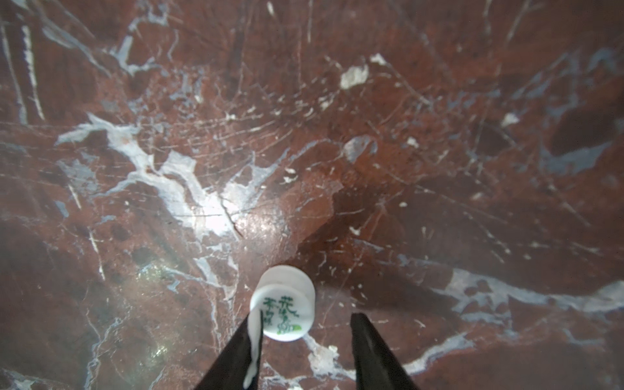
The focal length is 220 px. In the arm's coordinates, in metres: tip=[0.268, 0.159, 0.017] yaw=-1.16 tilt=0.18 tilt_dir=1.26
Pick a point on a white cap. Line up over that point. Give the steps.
White cap: pixel (282, 309)
Where the gripper would land: (306, 320)
Gap right in the picture ≈ -0.010 m
Gap up in the picture ≈ 0.004 m
Picture right, in the arm's axes = (cos(yaw), sin(yaw)) = (cos(-1.16), sin(-1.16)) = (0.399, -0.917)
Picture up, in the arm's axes = (-sin(yaw), cos(yaw)) = (0.917, 0.399)
Move = gap right · picture right + gap up · picture up = -0.010 · (0.399, -0.917) + 0.004 · (0.917, 0.399) = (0.000, 0.011) m
Target = tip + move = (0.268, 0.159) + (0.000, 0.011) = (0.268, 0.170) m
Distance to move = √(0.000² + 0.011²) = 0.011 m
Lined up before the move (within 0.02 m)? 0.011 < 0.02, so yes
